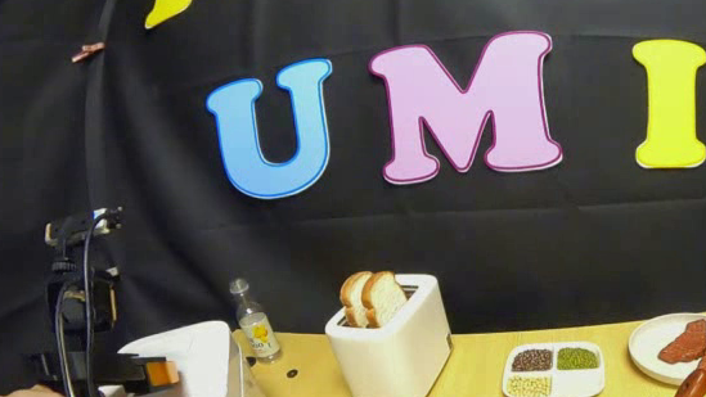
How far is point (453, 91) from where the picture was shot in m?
0.767

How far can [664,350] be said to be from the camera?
1.466 feet

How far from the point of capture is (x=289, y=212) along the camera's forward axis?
3.093 ft

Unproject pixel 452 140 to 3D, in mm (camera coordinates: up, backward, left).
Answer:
(129, -784, -189)

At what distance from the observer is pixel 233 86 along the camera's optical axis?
3.022ft

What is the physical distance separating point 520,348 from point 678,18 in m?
0.821

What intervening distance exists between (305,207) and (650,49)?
821 mm

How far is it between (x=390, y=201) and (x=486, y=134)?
0.248 meters

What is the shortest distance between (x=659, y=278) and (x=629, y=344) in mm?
295

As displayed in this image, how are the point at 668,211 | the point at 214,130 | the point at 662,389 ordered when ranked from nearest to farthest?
the point at 662,389
the point at 668,211
the point at 214,130

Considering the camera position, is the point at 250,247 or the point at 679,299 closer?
the point at 679,299

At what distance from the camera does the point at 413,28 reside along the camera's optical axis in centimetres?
77.9

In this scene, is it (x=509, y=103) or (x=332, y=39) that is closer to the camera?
(x=509, y=103)

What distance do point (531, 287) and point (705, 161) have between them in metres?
0.486

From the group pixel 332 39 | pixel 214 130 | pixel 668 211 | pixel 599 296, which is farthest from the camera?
pixel 214 130

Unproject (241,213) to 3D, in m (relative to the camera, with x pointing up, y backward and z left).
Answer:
(-0.035, -0.973, 0.277)

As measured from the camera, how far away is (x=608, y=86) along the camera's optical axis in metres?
0.656

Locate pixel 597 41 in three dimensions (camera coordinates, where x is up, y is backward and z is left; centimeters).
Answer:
(36.8, -65.0, -43.8)

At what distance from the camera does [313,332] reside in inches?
38.58

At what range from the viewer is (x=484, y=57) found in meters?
0.735

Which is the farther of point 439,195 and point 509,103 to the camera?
point 439,195

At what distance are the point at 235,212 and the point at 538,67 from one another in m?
0.755

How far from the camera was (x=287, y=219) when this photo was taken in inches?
37.34
